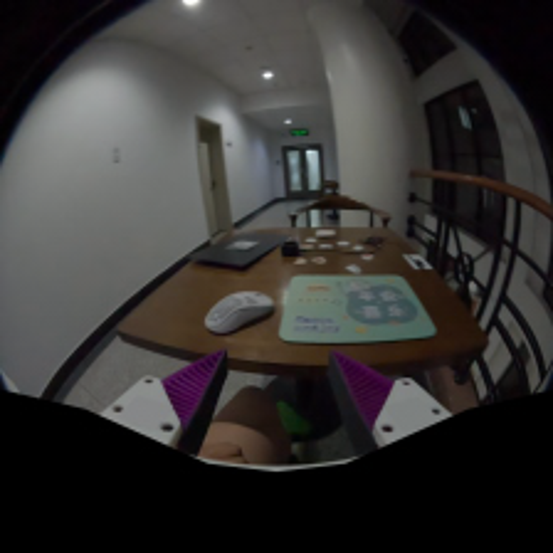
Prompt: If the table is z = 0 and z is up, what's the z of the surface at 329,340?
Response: Roughly 0.0 cm

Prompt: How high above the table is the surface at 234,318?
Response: Roughly 2.1 cm

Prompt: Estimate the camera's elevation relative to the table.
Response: Roughly 21.6 cm

